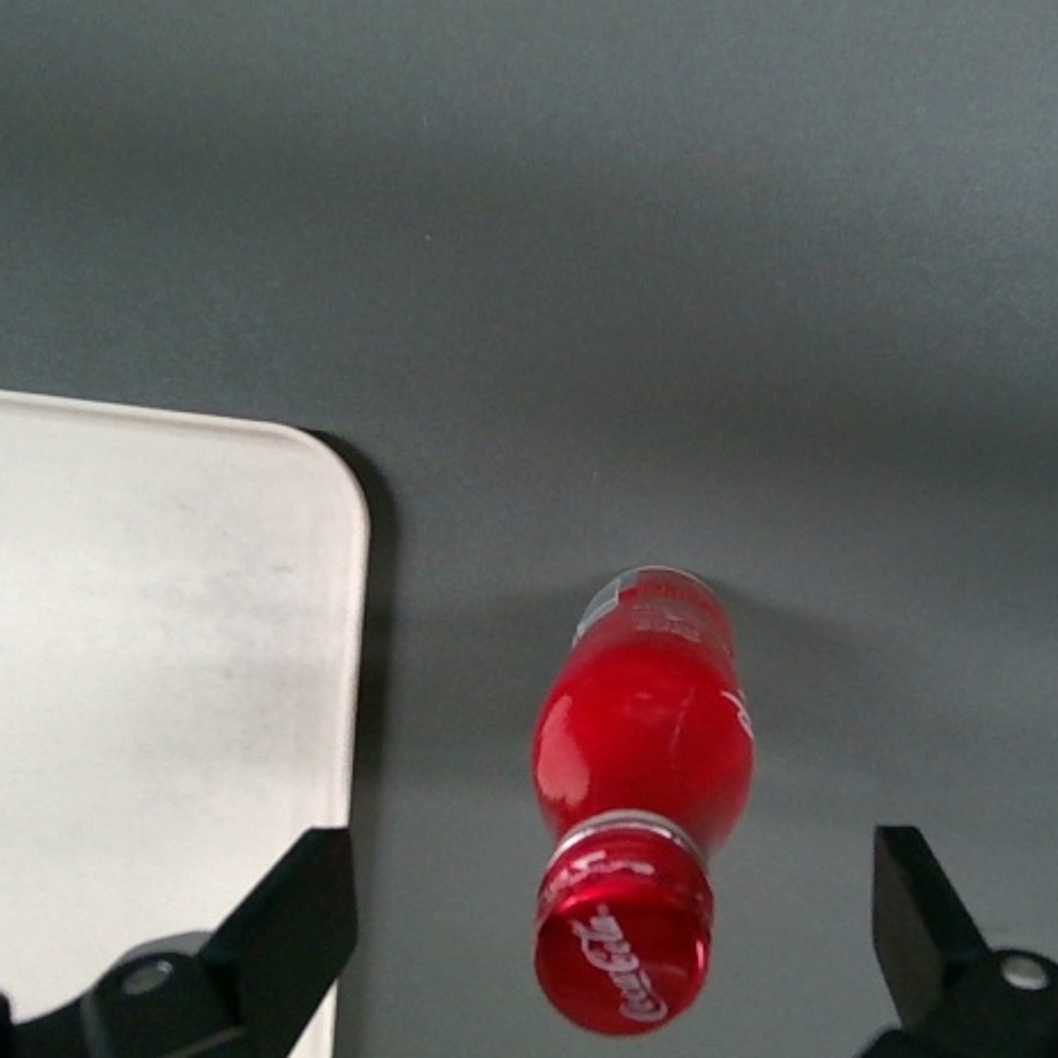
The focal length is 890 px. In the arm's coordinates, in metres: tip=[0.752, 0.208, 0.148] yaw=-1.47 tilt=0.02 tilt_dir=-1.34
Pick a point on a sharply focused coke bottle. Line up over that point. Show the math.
Sharply focused coke bottle: pixel (644, 747)
Spot straight below the gripper: (603, 844)
Error right in the image ≈ 0.008 m
Error up in the image ≈ 0.011 m
Image right, in the arm's axes = (cos(yaw), sin(yaw)) = (cos(-1.47), sin(-1.47)) = (0.101, -0.995)
Image up, in the arm's axes = (-sin(yaw), cos(yaw)) = (0.995, 0.101)
Move = error right × image right + error up × image up = 0.008 × (0.101, -0.995) + 0.011 × (0.995, 0.101) = (0.012, -0.007) m
Target = tip + move = (0.752, 0.208) + (0.012, -0.007) = (0.764, 0.201) m
Length of the move = √(0.012² + (-0.007)²) = 0.014 m
Already lined up (within 0.02 m)? 0.014 < 0.02, so yes
